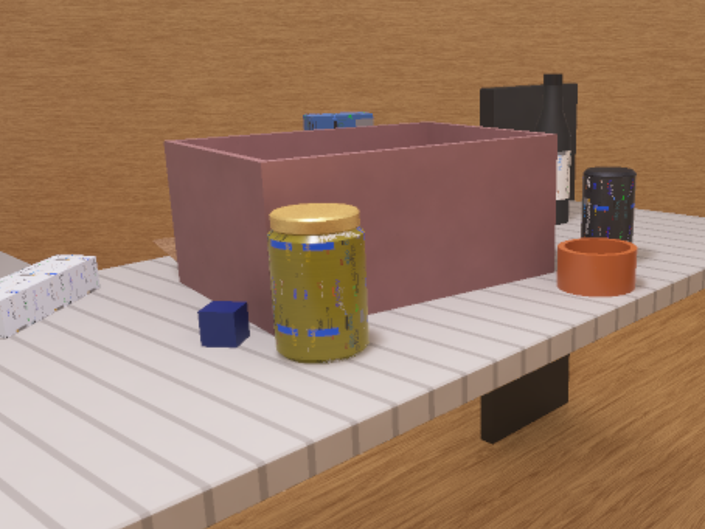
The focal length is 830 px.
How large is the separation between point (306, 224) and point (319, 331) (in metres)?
0.10

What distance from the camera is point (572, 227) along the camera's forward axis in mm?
1269

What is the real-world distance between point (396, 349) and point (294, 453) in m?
0.21

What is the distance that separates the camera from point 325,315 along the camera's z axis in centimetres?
73.0

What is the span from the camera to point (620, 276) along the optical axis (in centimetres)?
89.9

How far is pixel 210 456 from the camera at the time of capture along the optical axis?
1.918 feet

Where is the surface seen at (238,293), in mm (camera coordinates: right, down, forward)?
(-118, 31, 889)

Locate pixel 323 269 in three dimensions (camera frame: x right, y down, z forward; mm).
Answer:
(-24, 4, 720)

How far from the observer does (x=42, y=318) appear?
3.022ft

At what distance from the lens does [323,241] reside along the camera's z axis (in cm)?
71.6

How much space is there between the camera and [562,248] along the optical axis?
92.9cm

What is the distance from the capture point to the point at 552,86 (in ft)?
4.12

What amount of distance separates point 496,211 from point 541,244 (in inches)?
3.43

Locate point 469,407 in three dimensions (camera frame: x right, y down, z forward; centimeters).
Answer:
(37.6, 46.0, 263.5)

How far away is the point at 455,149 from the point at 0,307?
483 millimetres

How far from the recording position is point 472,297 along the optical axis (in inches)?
36.49

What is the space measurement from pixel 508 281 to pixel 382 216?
201mm
